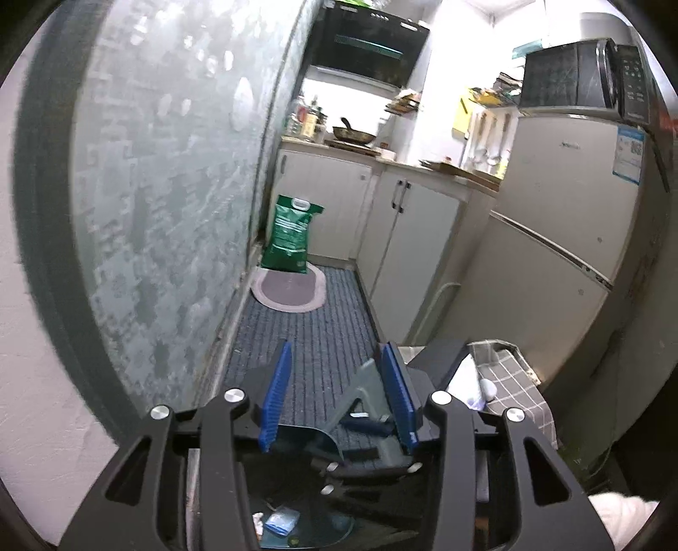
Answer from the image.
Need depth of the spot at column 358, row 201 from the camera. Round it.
1.5 m

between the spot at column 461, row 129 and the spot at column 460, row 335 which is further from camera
the spot at column 461, row 129

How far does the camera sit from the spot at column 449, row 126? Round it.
1.3 m

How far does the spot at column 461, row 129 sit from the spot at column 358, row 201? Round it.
0.8 m

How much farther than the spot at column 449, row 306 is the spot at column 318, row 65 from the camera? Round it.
0.7 m

